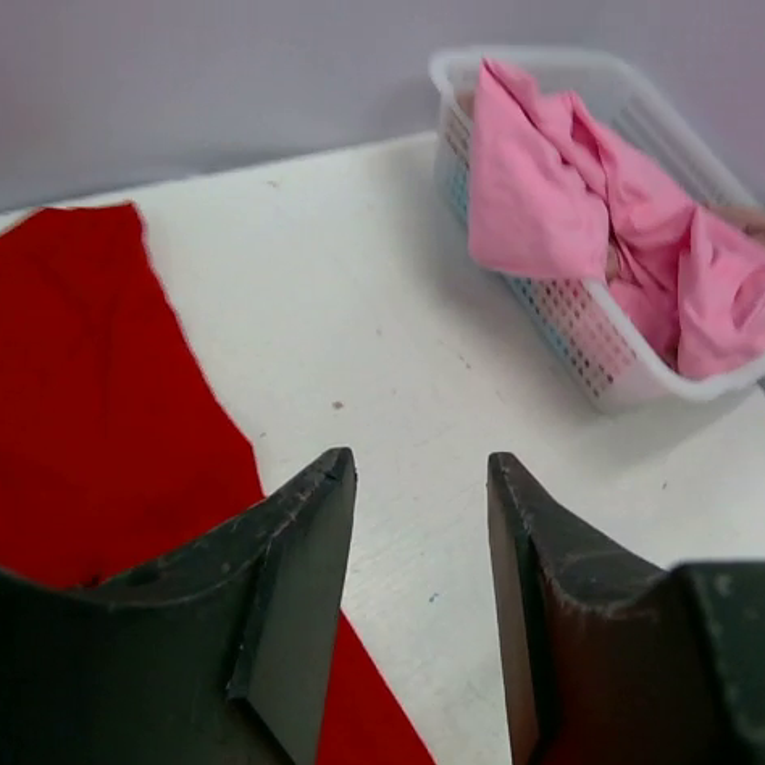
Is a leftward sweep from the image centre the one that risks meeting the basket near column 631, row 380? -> No
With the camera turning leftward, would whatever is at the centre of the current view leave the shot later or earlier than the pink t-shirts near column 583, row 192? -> Later
